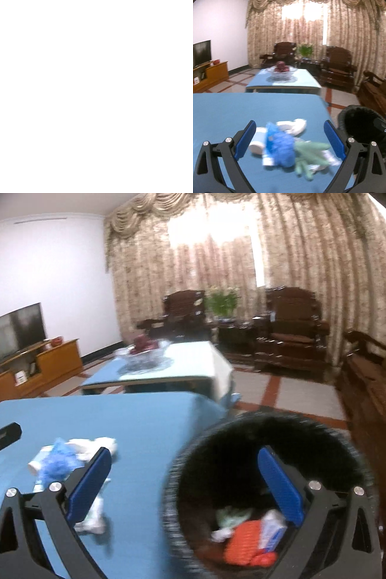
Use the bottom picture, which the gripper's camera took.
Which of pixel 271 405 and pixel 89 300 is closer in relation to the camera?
pixel 271 405

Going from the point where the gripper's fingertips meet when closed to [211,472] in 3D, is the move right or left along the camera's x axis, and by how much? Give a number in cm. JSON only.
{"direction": "right", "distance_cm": 4.1}

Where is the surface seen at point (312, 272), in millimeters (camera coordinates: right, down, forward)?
(1610, -1528, 1684)

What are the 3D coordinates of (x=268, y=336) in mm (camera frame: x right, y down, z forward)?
(827, -549, 1816)

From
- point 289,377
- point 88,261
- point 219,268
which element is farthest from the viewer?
point 88,261

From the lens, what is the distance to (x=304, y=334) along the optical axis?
1880 millimetres

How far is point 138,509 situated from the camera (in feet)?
0.691

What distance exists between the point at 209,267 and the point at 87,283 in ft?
7.989

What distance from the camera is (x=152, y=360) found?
2.469 feet

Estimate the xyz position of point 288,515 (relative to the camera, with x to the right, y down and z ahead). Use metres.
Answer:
(0.047, 0.061, 0.061)

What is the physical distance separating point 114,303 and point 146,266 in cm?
121.3

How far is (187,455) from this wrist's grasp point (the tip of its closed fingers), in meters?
0.156

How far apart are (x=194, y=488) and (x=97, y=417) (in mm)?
335

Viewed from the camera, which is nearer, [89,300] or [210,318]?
[210,318]

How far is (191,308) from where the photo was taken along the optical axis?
2611 mm

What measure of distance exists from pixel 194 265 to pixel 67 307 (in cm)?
238.7

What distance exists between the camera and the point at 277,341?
5.539 ft

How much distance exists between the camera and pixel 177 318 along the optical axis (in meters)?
2.096

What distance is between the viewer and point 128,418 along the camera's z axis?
43.3 centimetres

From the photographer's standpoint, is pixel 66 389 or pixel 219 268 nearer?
pixel 66 389

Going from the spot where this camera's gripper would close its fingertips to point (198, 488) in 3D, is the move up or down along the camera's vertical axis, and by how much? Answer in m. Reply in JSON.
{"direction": "down", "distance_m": 0.125}

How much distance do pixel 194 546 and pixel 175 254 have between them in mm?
3370

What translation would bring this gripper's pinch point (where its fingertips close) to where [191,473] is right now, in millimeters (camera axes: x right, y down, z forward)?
(4, 91, 129)

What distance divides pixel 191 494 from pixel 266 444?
0.190m

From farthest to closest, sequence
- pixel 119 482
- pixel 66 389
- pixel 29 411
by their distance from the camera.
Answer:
pixel 66 389 → pixel 29 411 → pixel 119 482

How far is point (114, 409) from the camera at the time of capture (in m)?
0.483

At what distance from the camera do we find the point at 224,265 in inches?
88.01
